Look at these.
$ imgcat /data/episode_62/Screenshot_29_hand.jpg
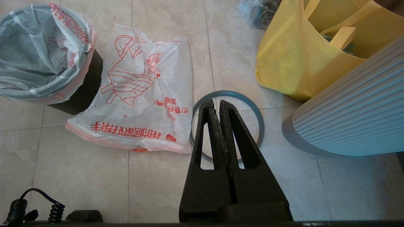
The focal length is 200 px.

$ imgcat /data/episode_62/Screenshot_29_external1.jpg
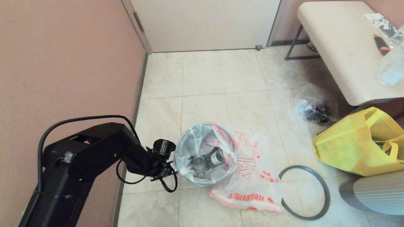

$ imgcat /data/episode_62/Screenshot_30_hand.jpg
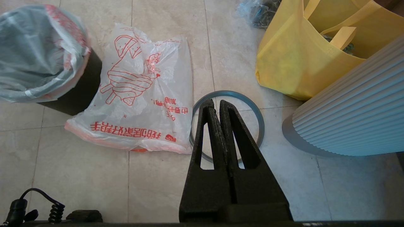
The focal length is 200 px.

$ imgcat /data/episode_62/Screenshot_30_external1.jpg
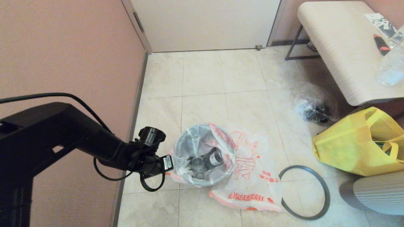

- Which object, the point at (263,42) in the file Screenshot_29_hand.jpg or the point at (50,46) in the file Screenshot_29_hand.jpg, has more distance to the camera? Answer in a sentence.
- Ranking the point at (263,42) in the file Screenshot_29_hand.jpg and the point at (50,46) in the file Screenshot_29_hand.jpg by depth, the farther comes out as the point at (263,42) in the file Screenshot_29_hand.jpg.
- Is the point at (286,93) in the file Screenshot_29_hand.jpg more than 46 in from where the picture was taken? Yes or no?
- no
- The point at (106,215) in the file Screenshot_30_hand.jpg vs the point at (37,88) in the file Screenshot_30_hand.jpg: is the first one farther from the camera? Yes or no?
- yes
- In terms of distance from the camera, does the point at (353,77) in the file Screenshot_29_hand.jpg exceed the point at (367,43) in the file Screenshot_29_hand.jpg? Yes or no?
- no
